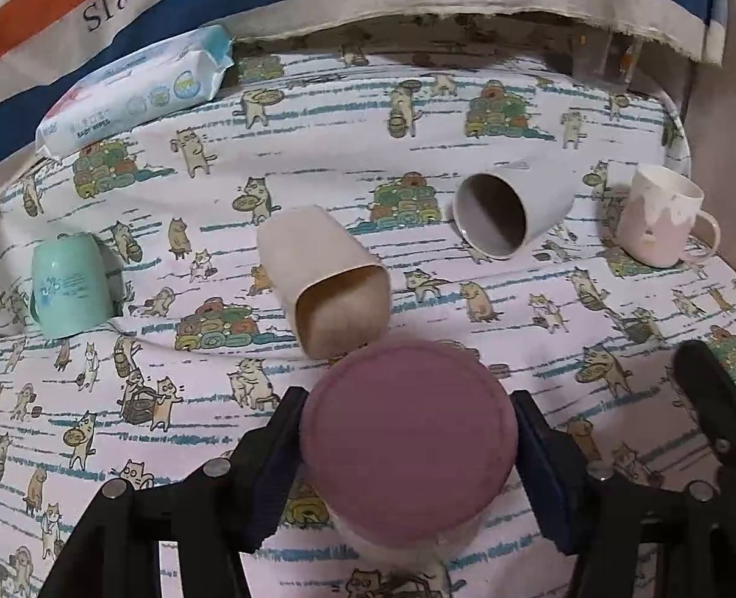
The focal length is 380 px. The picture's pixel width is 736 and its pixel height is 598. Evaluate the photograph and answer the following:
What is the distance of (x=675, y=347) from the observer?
0.770 feet

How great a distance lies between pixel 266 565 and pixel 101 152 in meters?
0.360

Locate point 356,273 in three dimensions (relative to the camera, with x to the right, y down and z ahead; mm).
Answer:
(-9, -19, 281)

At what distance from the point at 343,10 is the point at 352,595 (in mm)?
447

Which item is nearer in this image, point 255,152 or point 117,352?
point 117,352

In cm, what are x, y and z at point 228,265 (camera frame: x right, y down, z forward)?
(-13.8, -3.3, 35.2)

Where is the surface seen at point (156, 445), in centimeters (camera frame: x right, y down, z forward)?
(-14.6, 9.8, 21.3)

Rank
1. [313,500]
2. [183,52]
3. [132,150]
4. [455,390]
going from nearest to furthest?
[455,390]
[313,500]
[183,52]
[132,150]

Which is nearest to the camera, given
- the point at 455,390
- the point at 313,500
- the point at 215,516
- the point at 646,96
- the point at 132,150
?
the point at 215,516

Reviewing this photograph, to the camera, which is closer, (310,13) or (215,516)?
(215,516)

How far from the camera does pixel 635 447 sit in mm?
181

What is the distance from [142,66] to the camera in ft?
0.806

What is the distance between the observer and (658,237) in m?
0.290

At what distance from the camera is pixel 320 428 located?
10.0 cm

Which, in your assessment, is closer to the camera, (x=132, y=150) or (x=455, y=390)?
(x=455, y=390)

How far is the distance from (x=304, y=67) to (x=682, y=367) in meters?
0.409

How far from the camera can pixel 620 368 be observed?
223mm

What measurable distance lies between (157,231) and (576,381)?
40.5 centimetres

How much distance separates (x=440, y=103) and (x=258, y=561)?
1.252 ft

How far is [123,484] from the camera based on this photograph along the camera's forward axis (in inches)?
2.66

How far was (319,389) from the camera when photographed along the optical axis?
0.361 ft

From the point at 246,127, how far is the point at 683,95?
55.0 centimetres

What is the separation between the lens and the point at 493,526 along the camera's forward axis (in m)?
0.164
